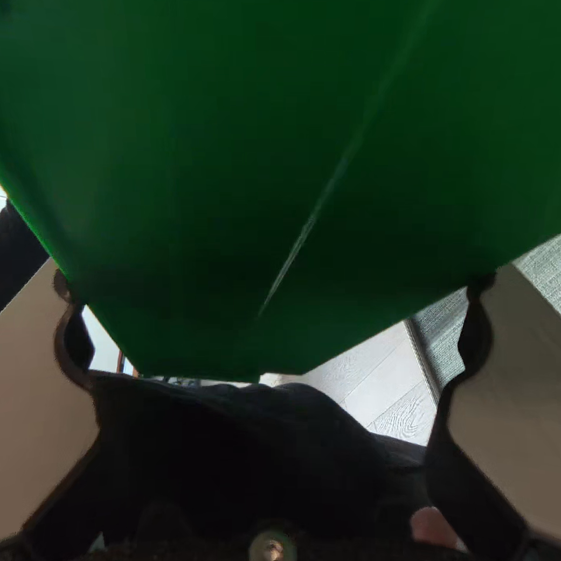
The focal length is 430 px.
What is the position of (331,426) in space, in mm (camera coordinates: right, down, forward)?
(36, 105, 317)

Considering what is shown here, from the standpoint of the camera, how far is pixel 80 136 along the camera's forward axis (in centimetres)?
6.5

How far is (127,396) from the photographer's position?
0.15 m

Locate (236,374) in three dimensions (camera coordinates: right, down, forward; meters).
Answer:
(-0.016, 0.032, 0.150)

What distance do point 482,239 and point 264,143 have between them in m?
0.05

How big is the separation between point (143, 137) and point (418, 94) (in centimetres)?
4.1

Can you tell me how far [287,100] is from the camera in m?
0.06

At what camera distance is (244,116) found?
63 mm

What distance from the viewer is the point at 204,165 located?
71 millimetres

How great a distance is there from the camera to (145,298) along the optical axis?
4.17 inches

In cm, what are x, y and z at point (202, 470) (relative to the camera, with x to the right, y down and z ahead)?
(-3.8, 9.0, 20.7)

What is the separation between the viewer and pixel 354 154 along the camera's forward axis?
0.233ft

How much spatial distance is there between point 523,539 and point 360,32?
69 mm

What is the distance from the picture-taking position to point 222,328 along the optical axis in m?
0.12

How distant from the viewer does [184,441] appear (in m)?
0.21
